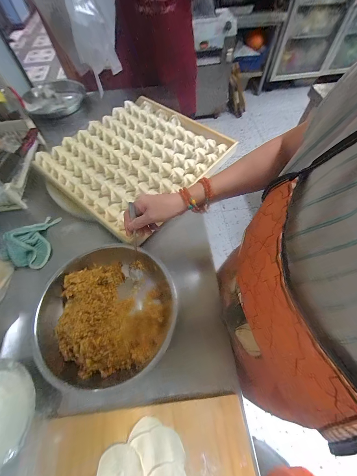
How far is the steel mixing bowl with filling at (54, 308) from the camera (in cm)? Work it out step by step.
Endpoints: (109, 244), (109, 390)
Real size ≈ 33.0 cm
Apparent size = 390 − 244 = 146 px
Focal length ≈ 200 px
Depth = focal length × real size / apparent size = 200 × 33.0 / 146 = 45.2 cm
